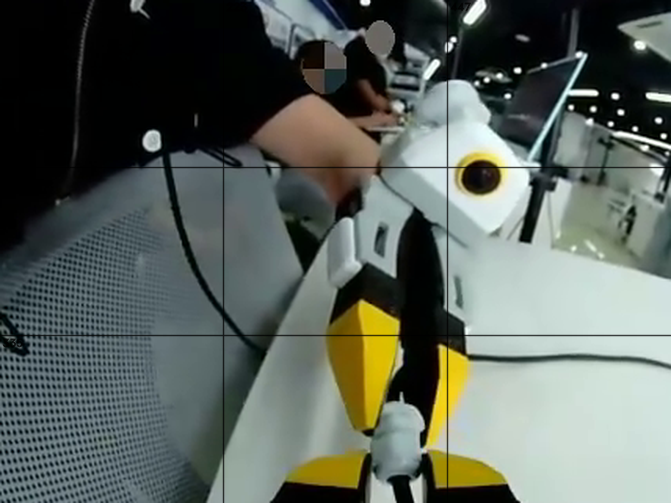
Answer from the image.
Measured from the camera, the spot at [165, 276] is 209mm away.
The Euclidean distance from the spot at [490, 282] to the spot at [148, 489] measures 422mm.
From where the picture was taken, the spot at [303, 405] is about 218mm away.
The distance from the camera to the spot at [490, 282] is 398mm.
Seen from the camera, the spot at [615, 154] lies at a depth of 3709mm.
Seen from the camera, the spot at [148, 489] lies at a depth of 131mm.
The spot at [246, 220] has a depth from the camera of 319mm.
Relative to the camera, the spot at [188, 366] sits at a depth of 204mm.
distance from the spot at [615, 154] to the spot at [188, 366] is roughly 5901mm
